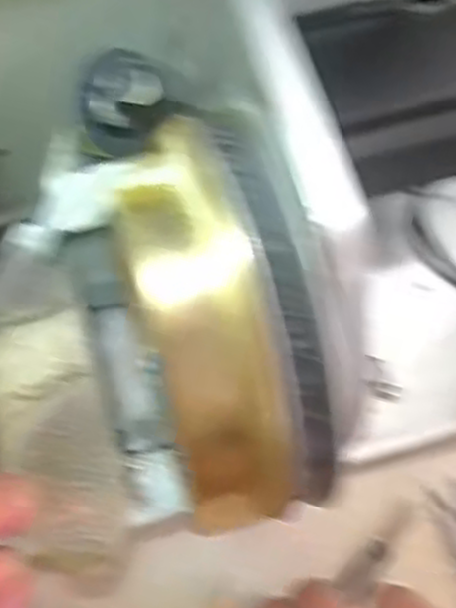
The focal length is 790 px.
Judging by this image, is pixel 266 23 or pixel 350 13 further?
pixel 350 13

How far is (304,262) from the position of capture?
19.1 centimetres

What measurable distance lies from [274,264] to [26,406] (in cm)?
20.8

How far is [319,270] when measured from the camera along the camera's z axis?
191 millimetres

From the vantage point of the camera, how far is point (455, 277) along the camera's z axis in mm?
403

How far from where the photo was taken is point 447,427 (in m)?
0.370

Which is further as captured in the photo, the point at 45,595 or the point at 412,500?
the point at 412,500

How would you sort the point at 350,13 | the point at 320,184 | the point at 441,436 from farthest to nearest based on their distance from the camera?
the point at 441,436, the point at 350,13, the point at 320,184

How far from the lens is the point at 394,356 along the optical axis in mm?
390

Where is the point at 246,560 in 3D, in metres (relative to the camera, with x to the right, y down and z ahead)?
(0.009, 0.117, 0.352)

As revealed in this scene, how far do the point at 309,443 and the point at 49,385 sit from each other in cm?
18.9

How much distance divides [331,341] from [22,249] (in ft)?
0.305

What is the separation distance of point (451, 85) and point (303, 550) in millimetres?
207

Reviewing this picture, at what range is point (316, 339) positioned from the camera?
0.193 m

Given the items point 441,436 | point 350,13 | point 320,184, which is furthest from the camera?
point 441,436

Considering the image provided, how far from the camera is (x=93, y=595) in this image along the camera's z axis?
34.0cm

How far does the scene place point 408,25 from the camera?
0.324 metres

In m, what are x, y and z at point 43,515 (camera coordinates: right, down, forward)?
(-0.081, 0.094, 0.337)

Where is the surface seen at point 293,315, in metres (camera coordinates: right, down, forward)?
(0.015, 0.003, 0.191)

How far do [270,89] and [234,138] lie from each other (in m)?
0.015

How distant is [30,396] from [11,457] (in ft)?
0.096

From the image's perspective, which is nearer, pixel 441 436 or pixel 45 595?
pixel 45 595

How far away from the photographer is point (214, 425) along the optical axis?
0.213 metres
